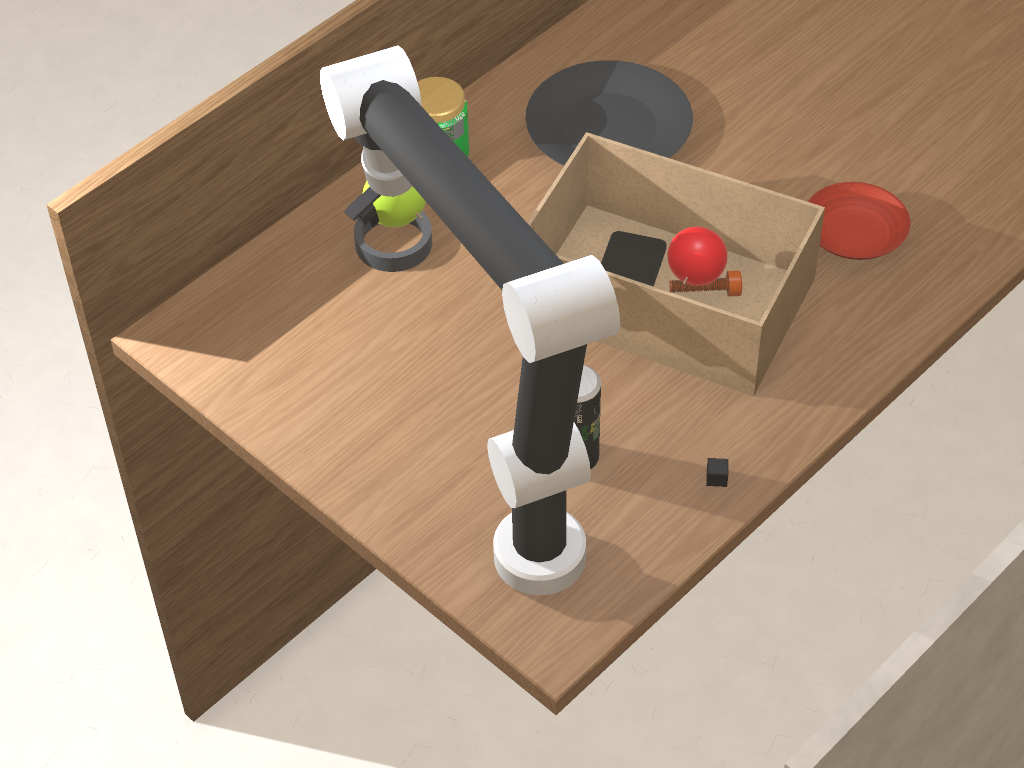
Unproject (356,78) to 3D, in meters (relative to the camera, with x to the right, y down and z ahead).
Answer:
(-0.153, -0.301, 2.024)

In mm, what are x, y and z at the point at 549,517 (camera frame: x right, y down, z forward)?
(38, 136, 2090)

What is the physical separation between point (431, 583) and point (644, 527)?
0.239 m

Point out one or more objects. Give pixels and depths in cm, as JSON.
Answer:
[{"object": "bowl", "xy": [861, 220], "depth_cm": 250.0}, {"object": "block", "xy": [717, 472], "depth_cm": 223.5}]

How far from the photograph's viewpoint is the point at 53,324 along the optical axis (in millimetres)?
3618

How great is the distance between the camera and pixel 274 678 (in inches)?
123.91

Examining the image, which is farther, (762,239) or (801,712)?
(801,712)

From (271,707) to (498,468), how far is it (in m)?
1.186

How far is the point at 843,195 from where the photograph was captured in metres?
2.510

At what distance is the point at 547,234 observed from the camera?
241.5cm

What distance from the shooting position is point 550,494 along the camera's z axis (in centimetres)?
205.0

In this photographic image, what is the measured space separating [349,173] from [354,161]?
55 mm

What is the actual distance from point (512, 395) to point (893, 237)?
0.514m

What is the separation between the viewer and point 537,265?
1812mm

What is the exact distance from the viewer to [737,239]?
2450 millimetres

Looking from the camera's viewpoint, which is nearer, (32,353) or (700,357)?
(700,357)

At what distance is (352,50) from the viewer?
2.494m

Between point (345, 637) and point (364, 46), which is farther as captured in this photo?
point (345, 637)
